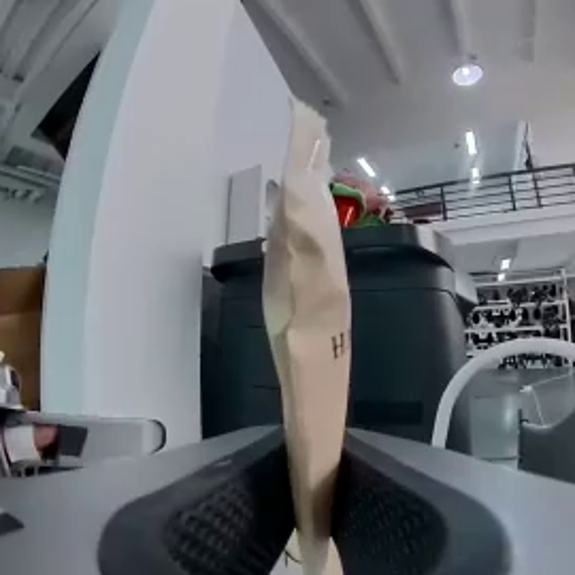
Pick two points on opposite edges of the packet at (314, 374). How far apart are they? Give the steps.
Actual span ≈ 2.0 cm
Edge pixels: (277, 374), (348, 374)
Span in pixels = 348 − 277 = 71 px
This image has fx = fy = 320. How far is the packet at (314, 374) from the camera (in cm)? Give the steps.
Distance = focal length × actual span / span in pixels = 320 × 2.0 / 71 = 9.0 cm
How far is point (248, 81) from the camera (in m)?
2.472
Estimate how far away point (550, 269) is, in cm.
549.5
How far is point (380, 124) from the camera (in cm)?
610.9
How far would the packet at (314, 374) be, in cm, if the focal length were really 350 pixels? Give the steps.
Distance = focal length × actual span / span in pixels = 350 × 2.0 / 71 = 9.9 cm
